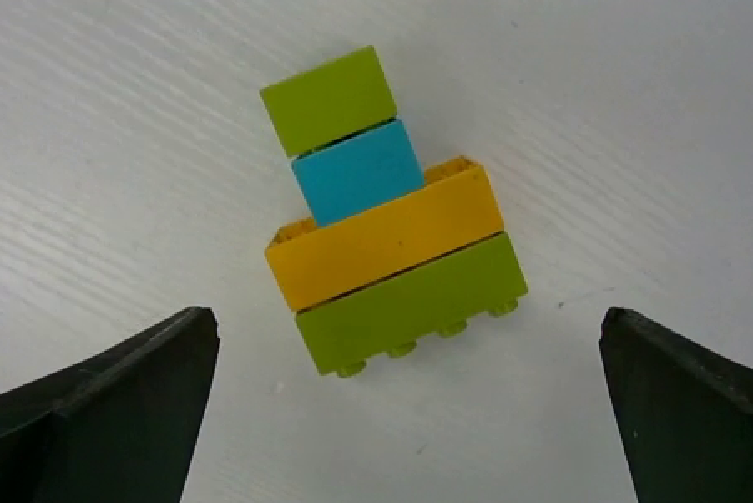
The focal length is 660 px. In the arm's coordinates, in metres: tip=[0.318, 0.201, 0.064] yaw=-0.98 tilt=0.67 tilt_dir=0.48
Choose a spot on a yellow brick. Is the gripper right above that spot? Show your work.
Yellow brick: pixel (319, 264)
Going straight down, the gripper lands at: (396, 283)
Offset right in the image ≈ -0.021 m
Offset up in the image ≈ 0.006 m
Image right, in the arm's axes = (cos(yaw), sin(yaw)) = (cos(-0.98), sin(-0.98)) = (0.557, -0.830)
Image up, in the arm's axes = (-sin(yaw), cos(yaw)) = (0.830, 0.557)
Move = offset right × image right + offset up × image up = -0.021 × (0.557, -0.830) + 0.006 × (0.830, 0.557) = (-0.007, 0.021) m
New position = tip + move = (0.318, 0.201) + (-0.007, 0.021) = (0.311, 0.222) m
Distance to move = √((-0.007)² + 0.021²) = 0.022 m
Lined up (within 0.02 m)? 0.022 ≥ 0.02, so no
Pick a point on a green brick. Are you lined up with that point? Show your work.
Green brick: pixel (341, 97)
Going straight down, the gripper lands at: (396, 283)
Offset right in the image ≈ -0.013 m
Offset up in the image ≈ 0.050 m
Image right, in the arm's axes = (cos(yaw), sin(yaw)) = (cos(-0.98), sin(-0.98)) = (0.557, -0.830)
Image up, in the arm's axes = (-sin(yaw), cos(yaw)) = (0.830, 0.557)
Move = offset right × image right + offset up × image up = -0.013 × (0.557, -0.830) + 0.050 × (0.830, 0.557) = (0.034, 0.039) m
New position = tip + move = (0.318, 0.201) + (0.034, 0.039) = (0.352, 0.240) m
Distance to move = √(0.034² + 0.039²) = 0.052 m
Lined up (within 0.02 m)? 0.052 ≥ 0.02, so no
